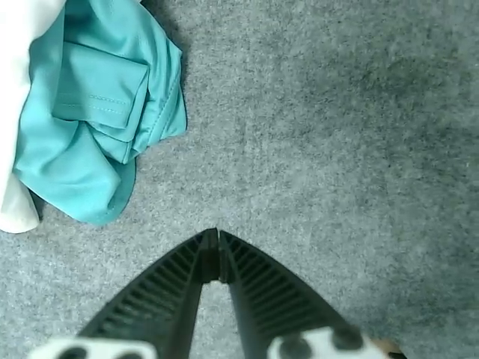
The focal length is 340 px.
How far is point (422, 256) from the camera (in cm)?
24.1
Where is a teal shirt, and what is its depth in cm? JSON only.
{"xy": [105, 99], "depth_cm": 21.4}
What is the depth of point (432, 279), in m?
0.24
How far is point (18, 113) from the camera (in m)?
0.19
